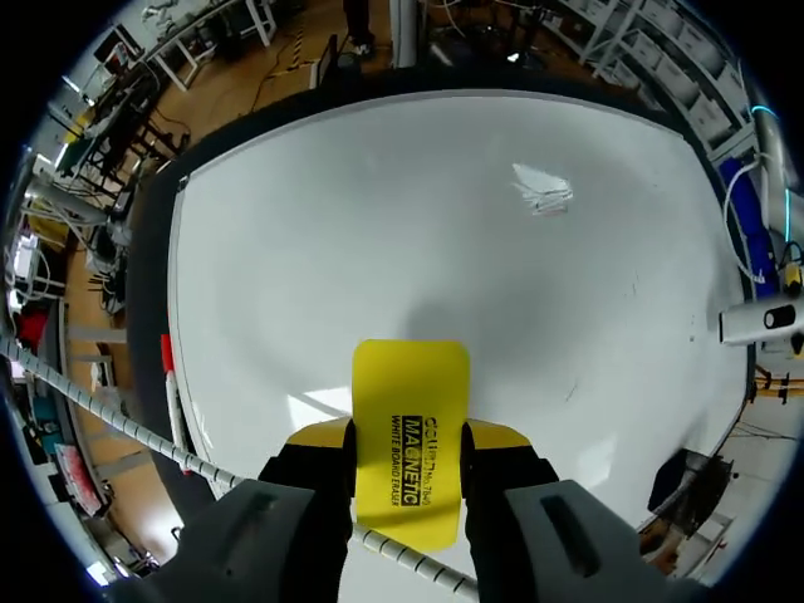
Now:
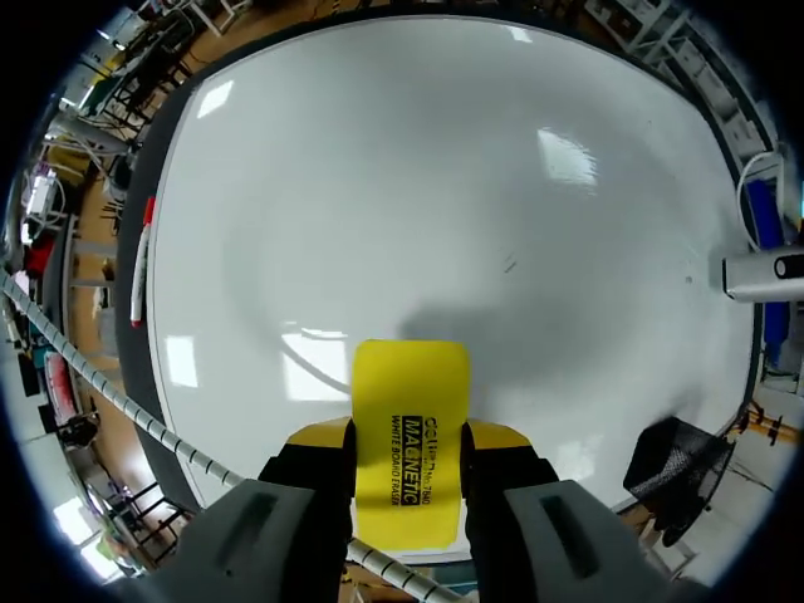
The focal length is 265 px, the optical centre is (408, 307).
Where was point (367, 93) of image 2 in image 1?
[415, 230]
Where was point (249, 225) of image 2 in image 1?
[320, 400]
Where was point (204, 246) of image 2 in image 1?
[265, 415]
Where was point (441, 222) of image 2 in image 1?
[514, 381]
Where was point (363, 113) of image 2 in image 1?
[419, 262]
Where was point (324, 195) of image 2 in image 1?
hidden
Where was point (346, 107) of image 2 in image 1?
[395, 251]
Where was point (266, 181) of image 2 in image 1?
[326, 350]
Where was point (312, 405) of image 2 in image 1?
hidden
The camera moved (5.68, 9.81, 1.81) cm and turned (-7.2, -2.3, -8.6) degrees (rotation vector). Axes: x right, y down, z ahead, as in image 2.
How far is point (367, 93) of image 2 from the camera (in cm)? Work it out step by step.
Match in image 1: (415, 230)
Lens distortion: too large to triangulate
Estimated depth ≈ 16.5 cm
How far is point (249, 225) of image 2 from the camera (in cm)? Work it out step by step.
Match in image 1: (320, 400)
Lens distortion: too large to triangulate
Estimated depth ≈ 17.0 cm
